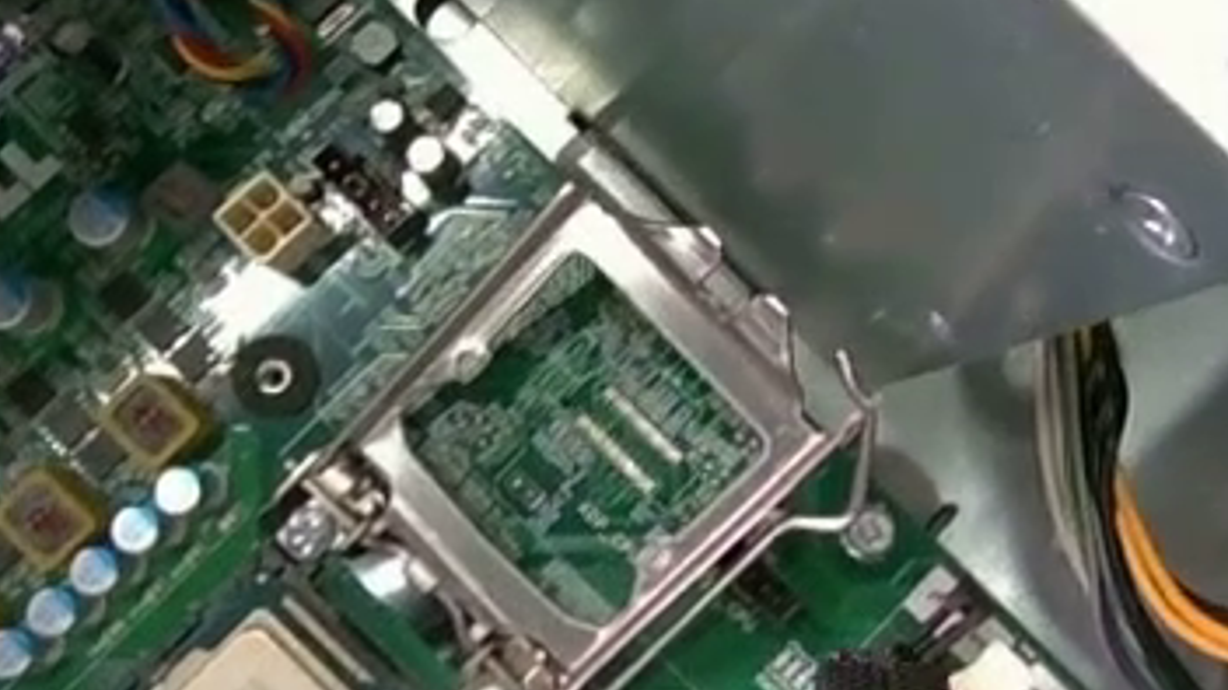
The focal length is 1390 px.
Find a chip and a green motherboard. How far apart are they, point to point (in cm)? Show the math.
Chip: at (47, 516), depth ≈ 18.6 cm
Green motherboard: at (33, 660), depth ≈ 18.6 cm
Difference in the image plane ≈ 2.0 cm
Depth difference = 18.6 - 18.6 = 0.0 cm
Distance = √(difference in the image plane² + depth difference²) = √(2.0² + 0.0²) = 2.0 cm
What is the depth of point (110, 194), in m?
0.193
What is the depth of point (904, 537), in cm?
20.6
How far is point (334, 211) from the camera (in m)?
0.201
